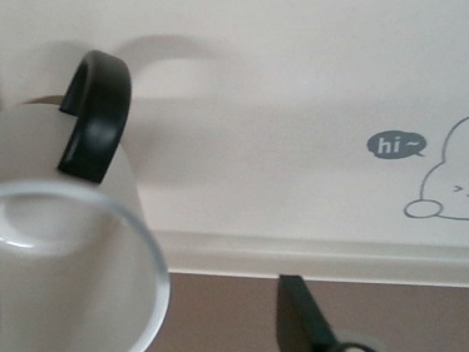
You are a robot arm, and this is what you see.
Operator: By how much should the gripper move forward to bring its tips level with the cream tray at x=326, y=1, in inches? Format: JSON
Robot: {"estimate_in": 2}
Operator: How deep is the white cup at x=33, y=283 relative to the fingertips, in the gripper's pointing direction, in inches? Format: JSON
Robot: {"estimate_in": 2}
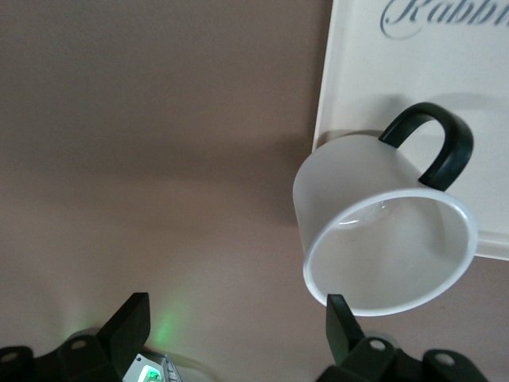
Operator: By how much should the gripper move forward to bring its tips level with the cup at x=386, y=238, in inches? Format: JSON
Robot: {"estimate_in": 3}
